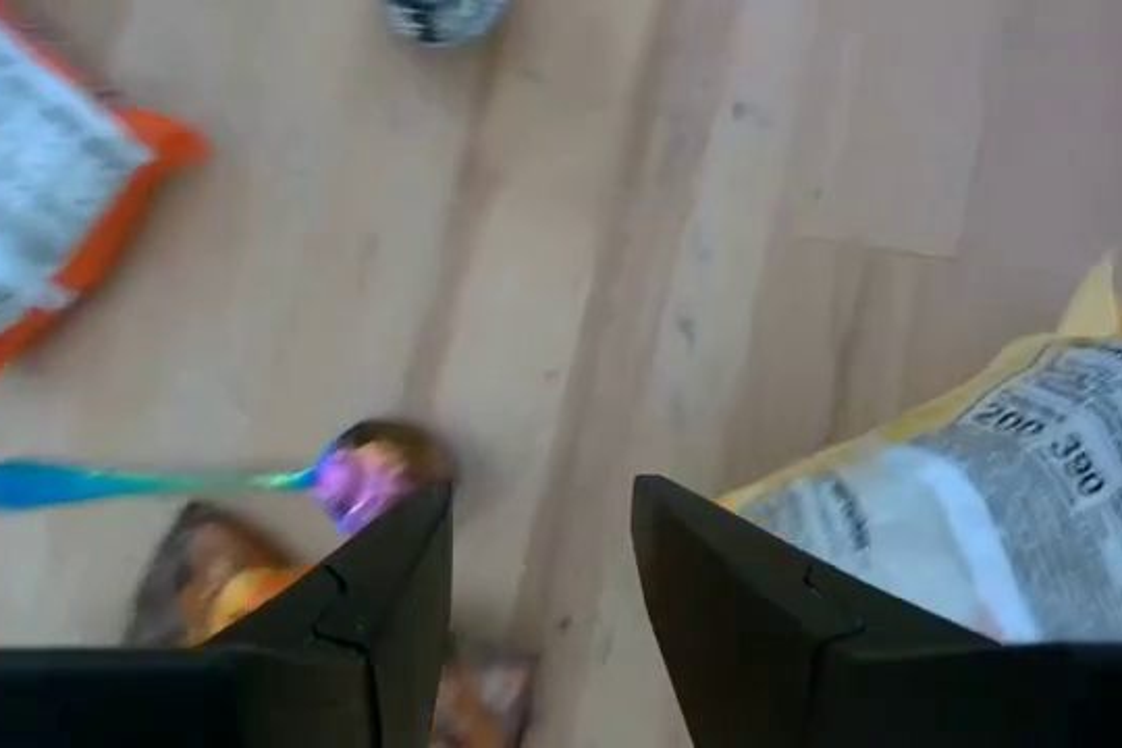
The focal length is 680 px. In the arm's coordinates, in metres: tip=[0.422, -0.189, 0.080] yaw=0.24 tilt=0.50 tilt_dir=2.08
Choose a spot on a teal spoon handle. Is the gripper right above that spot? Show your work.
Teal spoon handle: pixel (23, 485)
Going straight down, the gripper lands at: (555, 487)
Gap right in the picture ≈ -0.182 m
Gap up in the picture ≈ 0.001 m
Picture right, in the arm's axes = (cos(yaw), sin(yaw)) = (cos(0.24), sin(0.24)) = (0.971, 0.238)
Picture up, in the arm's axes = (-sin(yaw), cos(yaw)) = (-0.238, 0.971)
Move = gap right * picture right + gap up * picture up = -0.182 * (0.971, 0.238) + 0.001 * (-0.238, 0.971) = (-0.177, -0.042) m
Target = tip + move = (0.422, -0.189) + (-0.177, -0.042) = (0.245, -0.231) m
Distance to move = sqrt((-0.177)^2 + (-0.042)^2) = 0.182 m
Lined up (within 0.02 m)? 0.182 >= 0.02, so no
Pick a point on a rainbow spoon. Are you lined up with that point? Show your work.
Rainbow spoon: pixel (383, 458)
Going straight down, the gripper lands at: (555, 487)
Gap right in the picture ≈ -0.048 m
Gap up in the picture ≈ 0.009 m
Picture right, in the arm's axes = (cos(yaw), sin(yaw)) = (cos(0.24), sin(0.24)) = (0.971, 0.238)
Picture up, in the arm's axes = (-sin(yaw), cos(yaw)) = (-0.238, 0.971)
Move = gap right * picture right + gap up * picture up = -0.048 * (0.971, 0.238) + 0.009 * (-0.238, 0.971) = (-0.049, -0.003) m
Target = tip + move = (0.422, -0.189) + (-0.049, -0.003) = (0.373, -0.192) m
Distance to move = sqrt((-0.049)^2 + (-0.003)^2) = 0.049 m
Lined up (within 0.02 m)? 0.049 >= 0.02, so no
